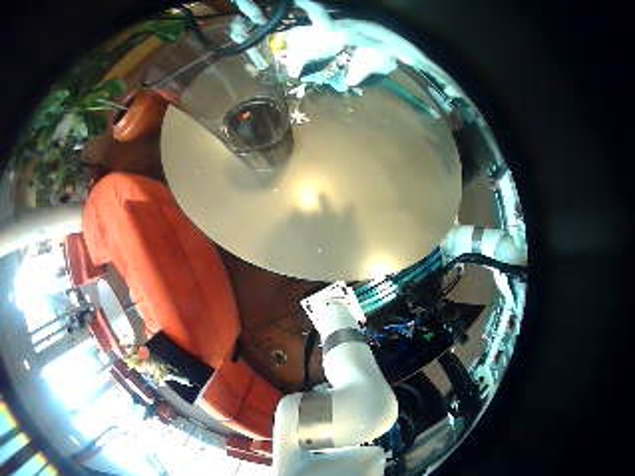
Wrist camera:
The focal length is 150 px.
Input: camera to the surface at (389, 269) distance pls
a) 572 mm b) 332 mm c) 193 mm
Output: b
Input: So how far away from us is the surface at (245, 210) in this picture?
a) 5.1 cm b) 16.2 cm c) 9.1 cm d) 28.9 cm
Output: d
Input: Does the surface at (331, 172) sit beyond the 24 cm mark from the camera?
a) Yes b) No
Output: a
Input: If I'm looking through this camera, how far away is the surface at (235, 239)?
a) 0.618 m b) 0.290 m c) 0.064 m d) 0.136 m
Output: b
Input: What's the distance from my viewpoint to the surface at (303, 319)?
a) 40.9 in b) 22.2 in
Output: a
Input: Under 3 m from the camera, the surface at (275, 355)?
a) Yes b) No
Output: a
